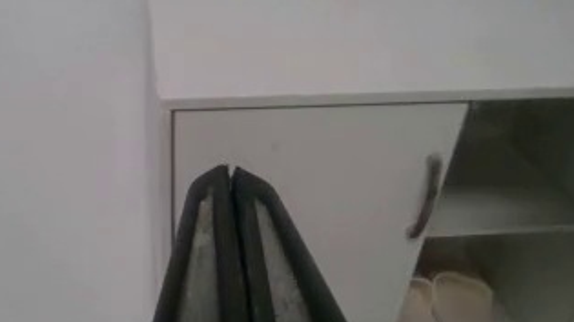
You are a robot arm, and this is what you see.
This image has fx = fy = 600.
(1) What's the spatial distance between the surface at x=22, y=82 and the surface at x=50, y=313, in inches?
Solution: It comes to 16.8 inches.
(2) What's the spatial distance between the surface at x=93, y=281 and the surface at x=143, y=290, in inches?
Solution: It comes to 3.3 inches.
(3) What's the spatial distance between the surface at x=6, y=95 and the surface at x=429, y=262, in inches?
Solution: It comes to 26.2 inches.
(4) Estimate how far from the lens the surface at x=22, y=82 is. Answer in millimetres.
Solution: Its depth is about 733 millimetres.
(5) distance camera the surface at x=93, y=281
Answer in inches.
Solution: 36.7 inches.
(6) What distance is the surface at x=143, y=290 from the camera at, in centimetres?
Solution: Close to 96.8 centimetres.
